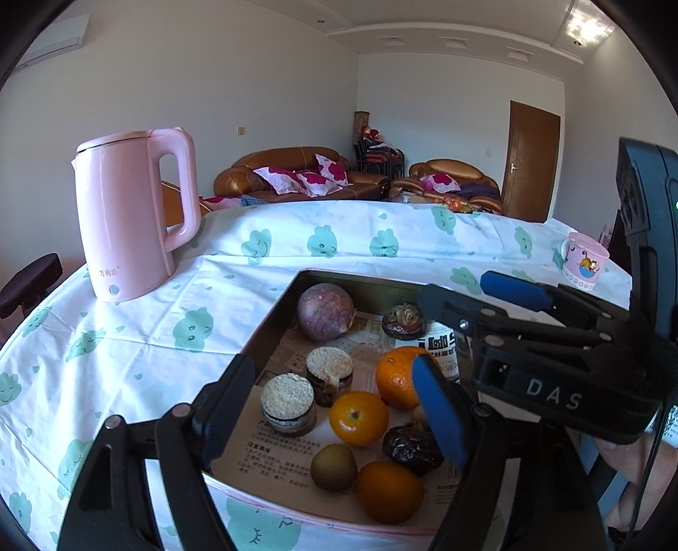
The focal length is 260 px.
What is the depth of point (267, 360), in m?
0.202
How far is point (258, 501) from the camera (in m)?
0.077
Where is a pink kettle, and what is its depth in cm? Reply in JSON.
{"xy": [128, 246], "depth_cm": 25.0}
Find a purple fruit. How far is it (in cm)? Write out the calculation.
Pixel: (326, 310)
Edges: (316, 284), (334, 338)
Apparent size = sqrt((334 - 316)**2 + (338 - 284)**2) = 57 px
Actual size ~ 4.7 cm
Depth = focal length * actual size / apparent size = 260 * 4.7 / 57 = 21.4 cm
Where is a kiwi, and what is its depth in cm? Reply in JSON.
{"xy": [333, 466], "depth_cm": 11.5}
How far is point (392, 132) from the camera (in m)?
3.640
